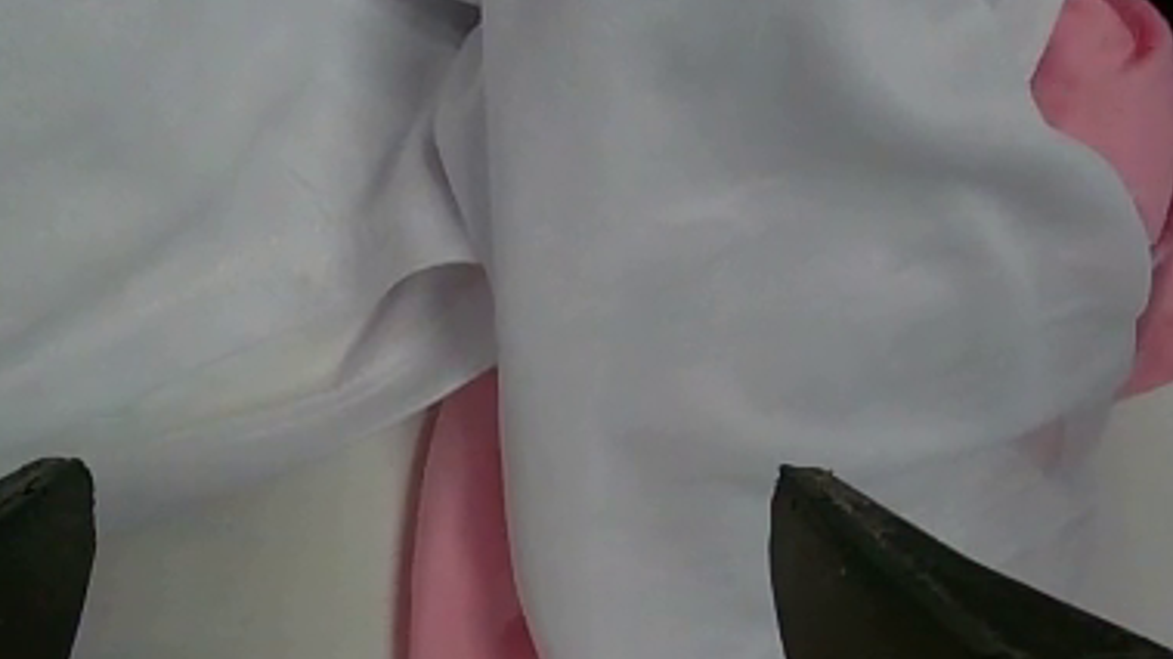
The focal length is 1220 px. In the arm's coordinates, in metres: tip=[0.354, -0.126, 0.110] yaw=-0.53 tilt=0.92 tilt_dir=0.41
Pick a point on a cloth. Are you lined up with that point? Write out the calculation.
Cloth: pixel (215, 4)
Where the gripper would land if lowered vertically: (119, 368)
Offset right in the picture ≈ 0.020 m
Offset up in the picture ≈ 0.066 m
Picture right, in the arm's axes = (cos(yaw), sin(yaw)) = (cos(-0.53), sin(-0.53)) = (0.863, -0.506)
Picture up, in the arm's axes = (-sin(yaw), cos(yaw)) = (0.506, 0.863)
Move = offset right × picture right + offset up × picture up = 0.020 × (0.863, -0.506) + 0.066 × (0.506, 0.863) = (0.051, 0.047) m
New position = tip + move = (0.354, -0.126) + (0.051, 0.047) = (0.405, -0.079) m
Length of the move = √(0.051² + 0.047²) = 0.069 m
Lined up (within 0.02 m)? 0.069 ≥ 0.02, so no
